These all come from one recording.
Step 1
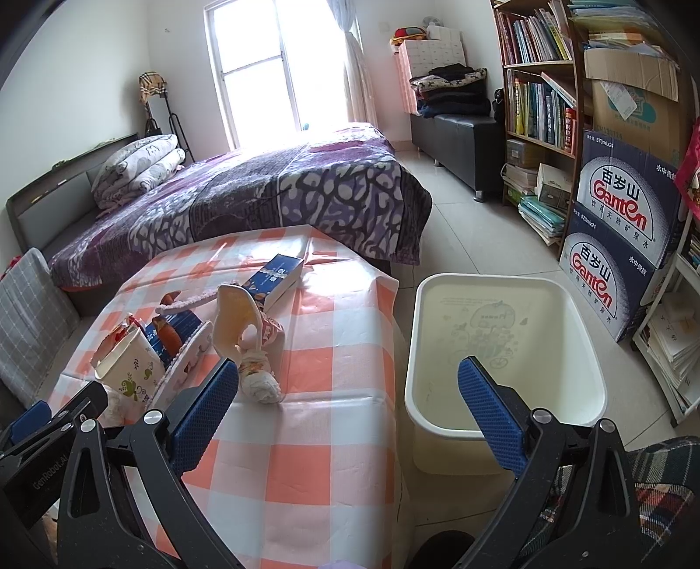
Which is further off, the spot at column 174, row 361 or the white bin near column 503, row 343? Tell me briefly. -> I think the white bin near column 503, row 343.
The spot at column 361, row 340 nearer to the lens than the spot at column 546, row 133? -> yes
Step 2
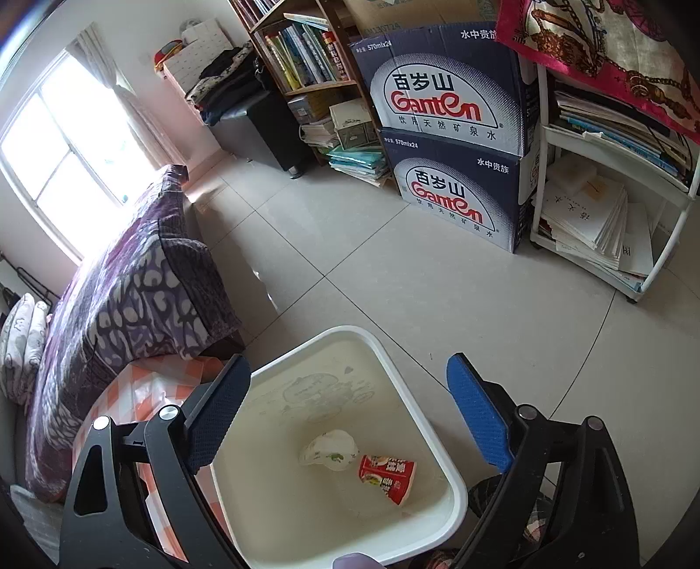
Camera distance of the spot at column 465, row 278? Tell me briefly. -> 21.0 inches or so.
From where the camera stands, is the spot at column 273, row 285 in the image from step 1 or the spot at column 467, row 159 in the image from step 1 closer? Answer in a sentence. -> It looks like the spot at column 273, row 285 in the image from step 1 is nearer.
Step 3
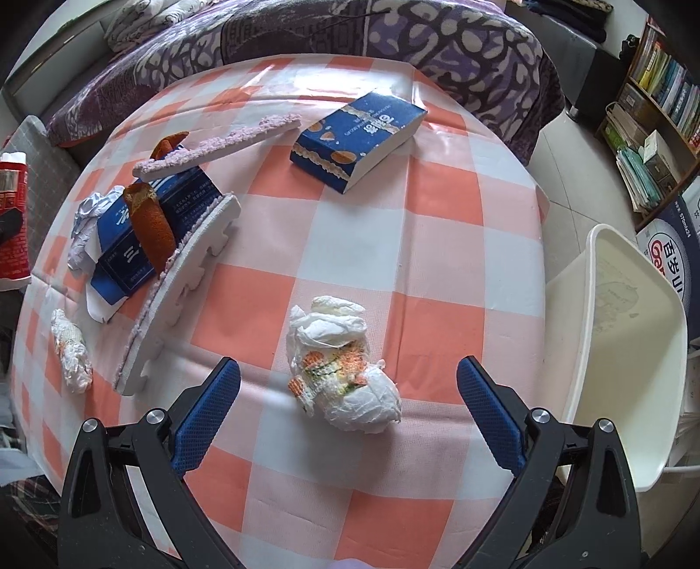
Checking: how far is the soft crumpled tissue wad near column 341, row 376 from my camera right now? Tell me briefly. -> Roughly 4.0 inches from the viewpoint.
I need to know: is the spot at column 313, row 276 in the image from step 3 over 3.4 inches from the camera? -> yes
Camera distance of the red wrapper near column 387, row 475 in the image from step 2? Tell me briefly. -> 12.9 inches or so.
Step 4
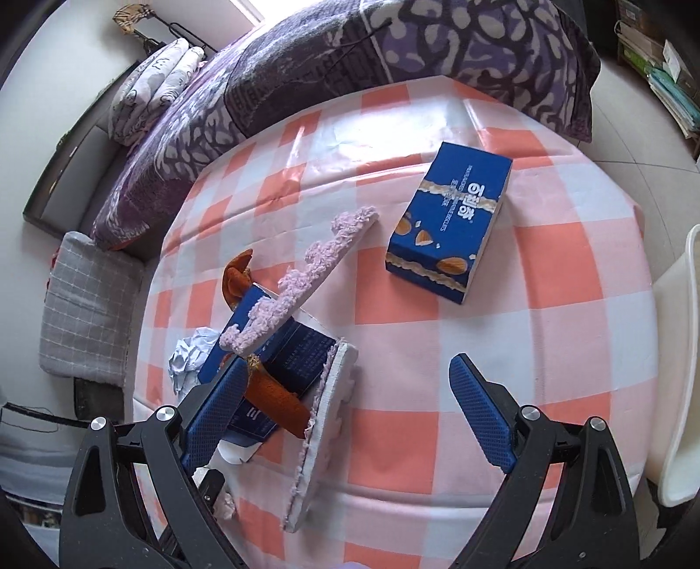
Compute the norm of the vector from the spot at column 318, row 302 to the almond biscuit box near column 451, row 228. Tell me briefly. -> Approximately 4.2 inches.
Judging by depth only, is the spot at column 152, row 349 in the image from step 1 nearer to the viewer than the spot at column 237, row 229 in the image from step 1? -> yes
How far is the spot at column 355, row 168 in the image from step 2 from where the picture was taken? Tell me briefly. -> 29.2 inches or so.
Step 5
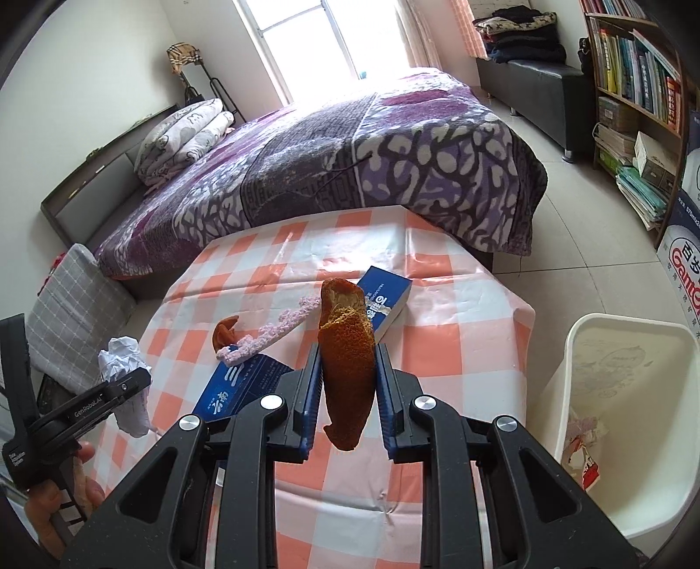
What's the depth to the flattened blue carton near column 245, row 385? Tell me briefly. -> 9.2 inches from the camera.
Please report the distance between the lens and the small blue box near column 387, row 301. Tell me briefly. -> 10.5 inches from the camera.
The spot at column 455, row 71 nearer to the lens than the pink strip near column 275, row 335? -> no
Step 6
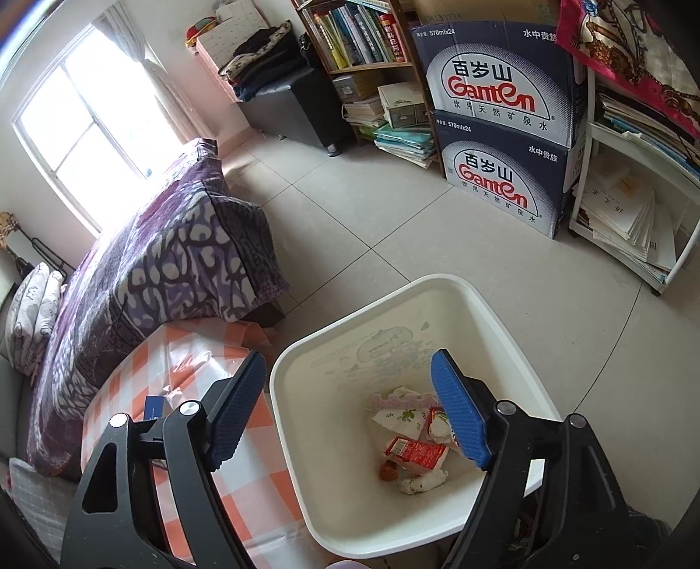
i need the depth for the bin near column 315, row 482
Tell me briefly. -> 7.9 inches or so.
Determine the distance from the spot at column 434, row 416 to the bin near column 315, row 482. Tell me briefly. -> ~9.3 inches
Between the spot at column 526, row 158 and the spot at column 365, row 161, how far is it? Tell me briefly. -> Approximately 26.1 inches.
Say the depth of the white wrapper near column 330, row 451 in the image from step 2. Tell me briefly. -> It's about 15.4 inches away.
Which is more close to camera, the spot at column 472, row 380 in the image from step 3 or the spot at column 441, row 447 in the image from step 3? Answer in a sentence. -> The spot at column 472, row 380 in the image from step 3 sits closer.
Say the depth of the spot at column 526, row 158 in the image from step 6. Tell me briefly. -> About 16.3 inches from the camera.
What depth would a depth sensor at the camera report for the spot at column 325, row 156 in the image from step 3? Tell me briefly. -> 6.7 inches or so.
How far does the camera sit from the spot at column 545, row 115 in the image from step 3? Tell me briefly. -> Looks like 11.9 inches.
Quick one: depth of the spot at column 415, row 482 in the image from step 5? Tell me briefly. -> It's 6.5 inches away.
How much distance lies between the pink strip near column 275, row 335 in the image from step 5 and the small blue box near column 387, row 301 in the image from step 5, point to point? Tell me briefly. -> It's about 4.7 inches.
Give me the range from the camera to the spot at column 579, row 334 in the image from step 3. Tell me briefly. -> About 5.3 inches.
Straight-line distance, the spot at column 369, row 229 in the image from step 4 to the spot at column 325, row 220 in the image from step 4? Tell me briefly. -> Straight line: 1.6 inches.
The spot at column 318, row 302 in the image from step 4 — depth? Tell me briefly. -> Estimated at 7.9 inches.
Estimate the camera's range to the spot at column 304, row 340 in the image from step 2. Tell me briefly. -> 23.4 inches, roughly.
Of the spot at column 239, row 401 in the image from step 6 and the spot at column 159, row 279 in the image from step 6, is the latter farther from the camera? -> yes
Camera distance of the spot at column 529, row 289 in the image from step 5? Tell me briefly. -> 20.0 inches.
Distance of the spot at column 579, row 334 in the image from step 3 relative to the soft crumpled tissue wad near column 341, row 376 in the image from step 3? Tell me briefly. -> roughly 6.5 inches
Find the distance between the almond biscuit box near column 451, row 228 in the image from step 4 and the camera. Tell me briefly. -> Depth: 6.0 inches.
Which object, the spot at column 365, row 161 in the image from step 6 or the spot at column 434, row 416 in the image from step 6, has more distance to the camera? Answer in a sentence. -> The more distant is the spot at column 365, row 161 in the image from step 6.
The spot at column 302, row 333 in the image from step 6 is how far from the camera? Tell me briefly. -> Roughly 24.0 inches.
